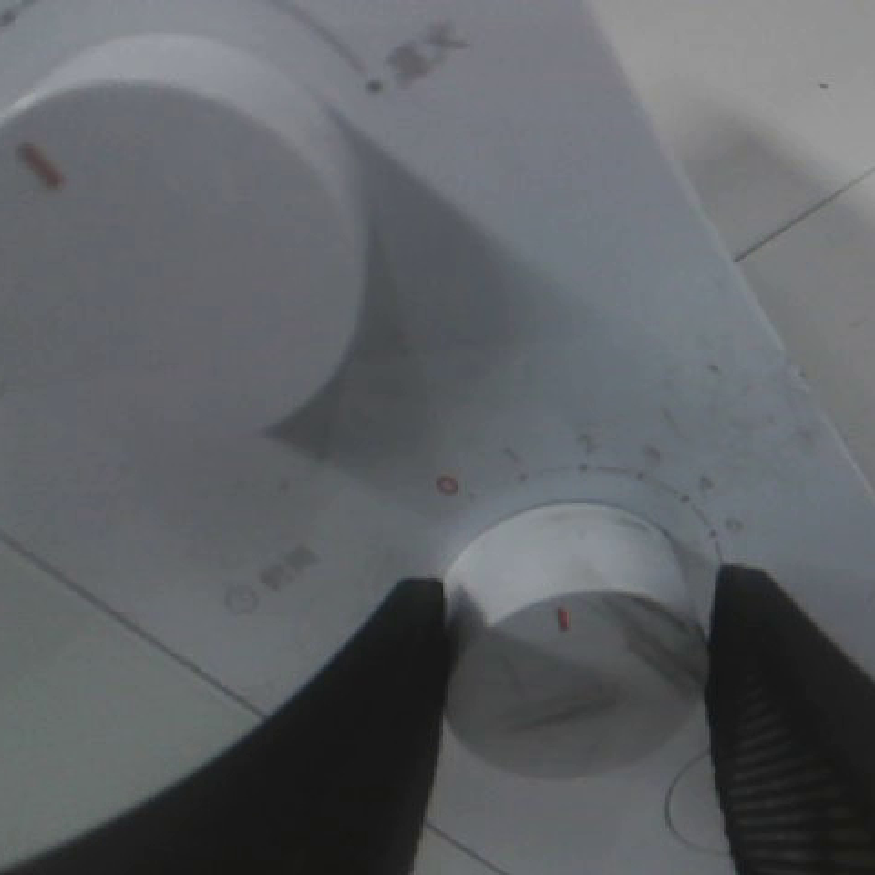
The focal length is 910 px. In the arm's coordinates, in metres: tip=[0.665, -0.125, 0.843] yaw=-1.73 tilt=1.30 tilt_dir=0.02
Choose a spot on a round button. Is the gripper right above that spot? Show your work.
Round button: pixel (177, 210)
Going straight down, the gripper lands at: (573, 638)
Error right in the picture ≈ 0.003 m
Error up in the picture ≈ 0.002 m
Picture right, in the arm's axes = (cos(yaw), sin(yaw)) = (cos(-1.73), sin(-1.73)) = (-0.159, -0.987)
Picture up, in the arm's axes = (-sin(yaw), cos(yaw)) = (0.987, -0.159)
Move = error right * picture right + error up * picture up = 0.003 * (-0.159, -0.987) + 0.002 * (0.987, -0.159) = (0.001, -0.003) m
New position = tip + move = (0.665, -0.125) + (0.001, -0.003) = (0.666, -0.128) m
Length of the move = sqrt(0.001^2 + (-0.003)^2) = 0.003 m
Lined up (within 0.02 m)? 0.003 < 0.02, so yes
